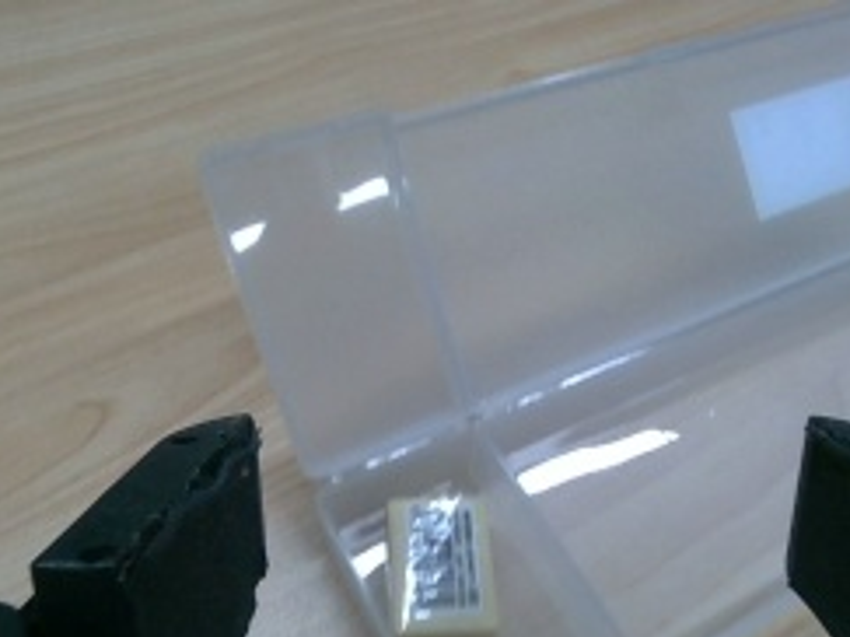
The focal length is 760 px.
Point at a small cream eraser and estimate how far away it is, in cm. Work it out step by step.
Location: (442, 593)
Endpoints: (437, 499), (444, 635)
Span in pixels = √((444 - 437)² + (635 - 499)²) = 136 px
Physical span ≈ 3.1 cm
Distance from the camera = focal length × physical span / span in pixels = 760 × 3.1 / 136 = 17.3 cm
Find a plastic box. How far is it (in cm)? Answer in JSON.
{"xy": [582, 271], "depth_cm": 19.5}
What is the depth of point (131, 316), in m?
0.217
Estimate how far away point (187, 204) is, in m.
0.245
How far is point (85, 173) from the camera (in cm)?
24.9
